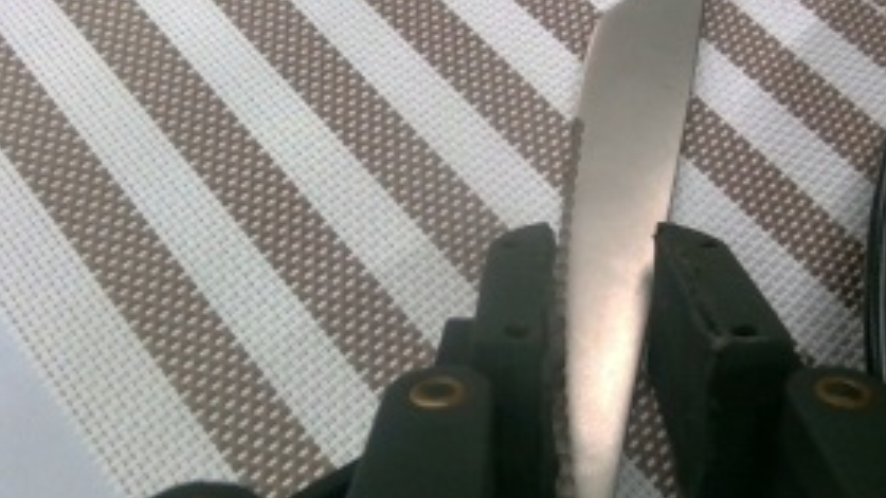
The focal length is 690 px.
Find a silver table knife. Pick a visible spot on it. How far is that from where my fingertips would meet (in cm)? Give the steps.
Where the fingertips would meet: pixel (596, 286), depth ~ 11.4 cm
Silver table knife: pixel (646, 36), depth ~ 13.4 cm
Ahead = object depth - fingertip depth = 13.4 - 11.4 = 2.0 cm
Right of the fingertips ~ 1.2 cm
Down from the fingertips ~ -4.7 cm
Distance = sqrt(ahead**2 + right**2 + down**2) = sqrt(2.0**2 + 1.2**2 + (-4.7)**2) = 5.2 cm
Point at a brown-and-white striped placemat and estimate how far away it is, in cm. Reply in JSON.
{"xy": [220, 90], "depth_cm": 12.6}
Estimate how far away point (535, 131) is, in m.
0.13
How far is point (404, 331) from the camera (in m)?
0.11
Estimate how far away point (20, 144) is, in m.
0.12
